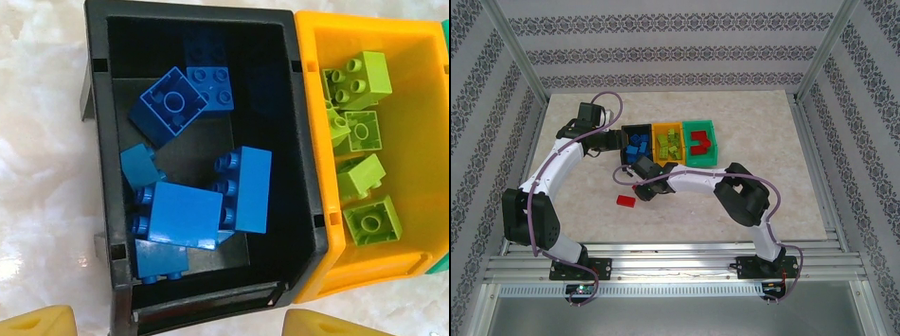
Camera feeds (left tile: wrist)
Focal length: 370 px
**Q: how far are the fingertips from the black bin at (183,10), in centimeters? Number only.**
16.6

